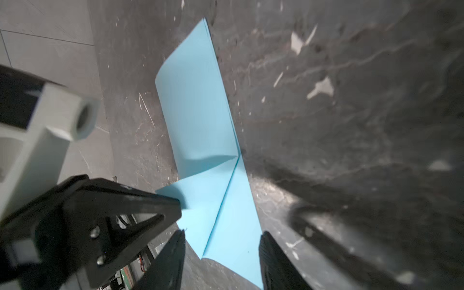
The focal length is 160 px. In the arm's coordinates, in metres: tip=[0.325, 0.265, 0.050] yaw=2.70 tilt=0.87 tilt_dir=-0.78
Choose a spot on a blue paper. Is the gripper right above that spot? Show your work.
Blue paper: at (220, 221)
Going straight down, the gripper lands at: (256, 212)
Error right in the picture ≈ -0.041 m
Error up in the picture ≈ -0.030 m
Picture right, in the arm's axes = (cos(yaw), sin(yaw)) = (cos(2.70), sin(2.70)) = (-0.904, 0.427)
Picture up, in the arm's axes = (-sin(yaw), cos(yaw)) = (-0.427, -0.904)
Move = error right × picture right + error up × picture up = -0.041 × (-0.904, 0.427) + (-0.030) × (-0.427, -0.904) = (0.050, 0.010) m
Target = tip + move = (0.325, 0.265) + (0.050, 0.010) = (0.375, 0.275) m
Length of the move = √(0.050² + 0.010²) = 0.051 m
Lined up (within 0.02 m)? 0.051 ≥ 0.02, so no
